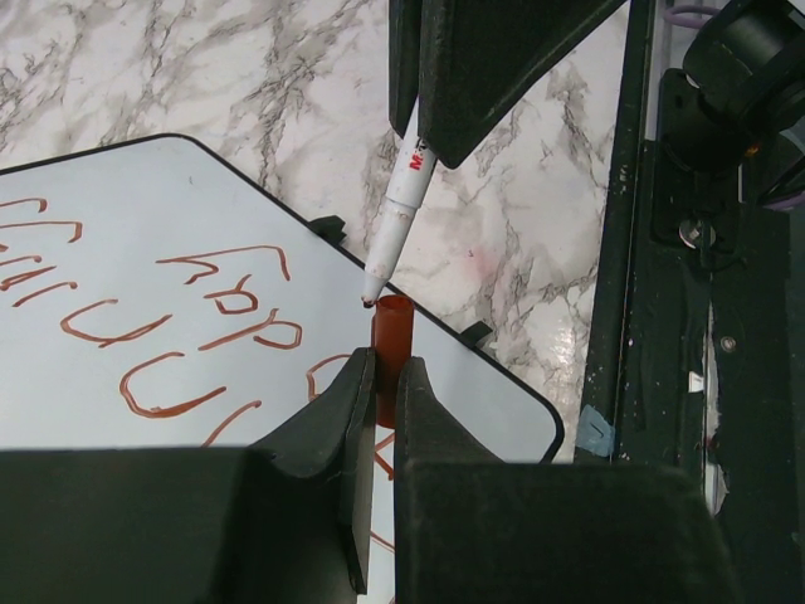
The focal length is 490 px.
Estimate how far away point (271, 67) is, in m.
0.51
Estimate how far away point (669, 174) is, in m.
0.44
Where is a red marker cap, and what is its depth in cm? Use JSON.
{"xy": [394, 330], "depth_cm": 13.9}
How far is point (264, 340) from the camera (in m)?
0.31
